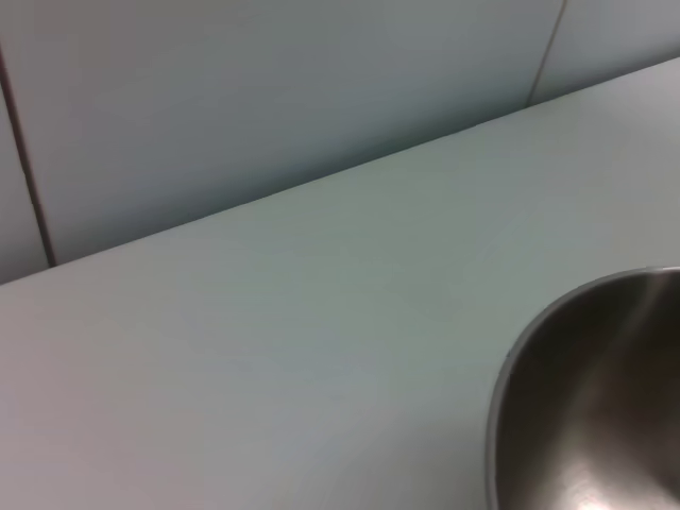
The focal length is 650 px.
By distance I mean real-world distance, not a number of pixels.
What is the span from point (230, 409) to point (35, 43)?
0.186 meters

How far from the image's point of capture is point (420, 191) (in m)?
0.418

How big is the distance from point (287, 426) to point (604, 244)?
23.1 centimetres

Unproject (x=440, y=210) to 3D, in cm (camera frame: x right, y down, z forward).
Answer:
(6.8, -3.0, 40.7)

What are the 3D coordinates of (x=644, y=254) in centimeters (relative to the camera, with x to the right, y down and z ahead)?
(18.9, -0.2, 39.6)

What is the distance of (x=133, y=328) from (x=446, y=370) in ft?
0.513

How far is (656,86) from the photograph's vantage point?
55.9 centimetres

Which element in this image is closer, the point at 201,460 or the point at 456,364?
the point at 201,460

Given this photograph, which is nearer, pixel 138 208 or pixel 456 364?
pixel 456 364

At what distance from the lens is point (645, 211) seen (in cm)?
42.7

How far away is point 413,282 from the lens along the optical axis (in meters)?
0.361

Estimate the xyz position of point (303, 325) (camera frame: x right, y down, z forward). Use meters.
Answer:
(-0.015, 0.035, 0.333)

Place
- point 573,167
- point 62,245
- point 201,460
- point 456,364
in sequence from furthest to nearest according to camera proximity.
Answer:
1. point 573,167
2. point 62,245
3. point 456,364
4. point 201,460

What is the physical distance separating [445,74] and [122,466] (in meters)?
0.328

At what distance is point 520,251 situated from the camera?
38.8cm

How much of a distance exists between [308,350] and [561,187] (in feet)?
0.731

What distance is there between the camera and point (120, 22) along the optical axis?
0.308 meters

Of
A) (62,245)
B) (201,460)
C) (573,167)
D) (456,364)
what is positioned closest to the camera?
(201,460)

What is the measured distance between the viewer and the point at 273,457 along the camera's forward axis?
281 mm

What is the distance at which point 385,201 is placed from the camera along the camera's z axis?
408 mm

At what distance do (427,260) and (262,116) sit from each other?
5.16 inches

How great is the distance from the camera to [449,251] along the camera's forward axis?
1.253 feet

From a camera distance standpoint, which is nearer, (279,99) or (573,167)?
(279,99)
